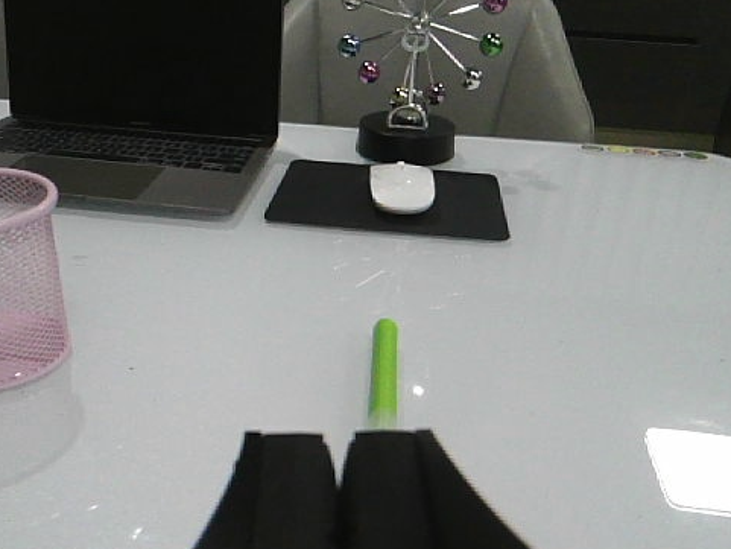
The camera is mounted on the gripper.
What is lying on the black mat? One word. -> Mouse
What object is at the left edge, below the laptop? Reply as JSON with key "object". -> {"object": "pink mesh cup"}
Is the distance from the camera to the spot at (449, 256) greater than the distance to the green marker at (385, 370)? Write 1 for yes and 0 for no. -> 1
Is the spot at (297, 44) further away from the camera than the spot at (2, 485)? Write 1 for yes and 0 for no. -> 1
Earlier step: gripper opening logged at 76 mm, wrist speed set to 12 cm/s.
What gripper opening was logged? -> The gripper opening was logged at 76 mm.
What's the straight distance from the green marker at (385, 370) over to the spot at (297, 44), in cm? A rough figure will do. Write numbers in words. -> sixty-nine centimetres
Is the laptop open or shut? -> It is open
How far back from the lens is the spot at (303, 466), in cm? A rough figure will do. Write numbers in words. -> eleven centimetres
